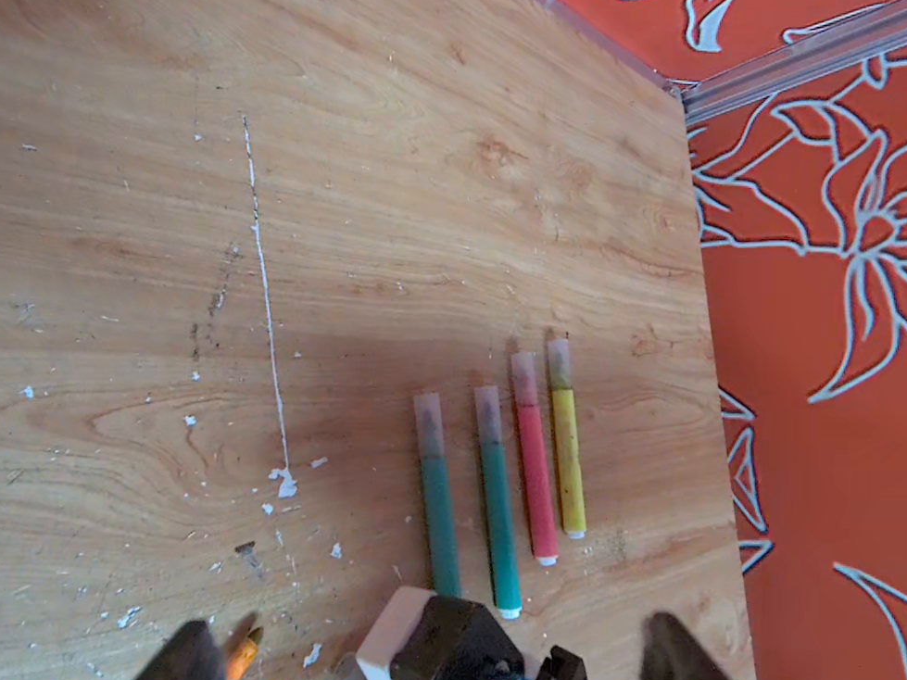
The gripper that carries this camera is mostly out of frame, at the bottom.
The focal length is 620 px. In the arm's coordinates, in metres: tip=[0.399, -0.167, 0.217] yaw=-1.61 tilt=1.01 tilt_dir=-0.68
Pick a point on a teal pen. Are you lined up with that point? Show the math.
Teal pen: pixel (495, 471)
Going straight down, the gripper lands at: (46, 556)
Error right in the image ≈ 0.247 m
Error up in the image ≈ 0.032 m
Image right, in the arm's axes = (cos(yaw), sin(yaw)) = (cos(-1.61), sin(-1.61)) = (-0.039, -0.999)
Image up, in the arm's axes = (-sin(yaw), cos(yaw)) = (0.999, -0.039)
Move = error right × image right + error up × image up = 0.247 × (-0.039, -0.999) + 0.032 × (0.999, -0.039) = (0.022, -0.248) m
New position = tip + move = (0.399, -0.167) + (0.022, -0.248) = (0.421, -0.415) m
Distance to move = √(0.022² + (-0.248)²) = 0.249 m
Lined up (within 0.02 m)? 0.249 ≥ 0.02, so no
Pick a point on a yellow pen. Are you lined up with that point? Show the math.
Yellow pen: pixel (557, 347)
Going straight down, the gripper lands at: (46, 556)
Error right in the image ≈ 0.324 m
Error up in the image ≈ 0.117 m
Image right, in the arm's axes = (cos(yaw), sin(yaw)) = (cos(-1.61), sin(-1.61)) = (-0.039, -0.999)
Image up, in the arm's axes = (-sin(yaw), cos(yaw)) = (0.999, -0.039)
Move = error right × image right + error up × image up = 0.324 × (-0.039, -0.999) + 0.117 × (0.999, -0.039) = (0.104, -0.328) m
New position = tip + move = (0.399, -0.167) + (0.104, -0.328) = (0.503, -0.495) m
Distance to move = √(0.104² + (-0.328)²) = 0.344 m
Lined up (within 0.02 m)? 0.344 ≥ 0.02, so no
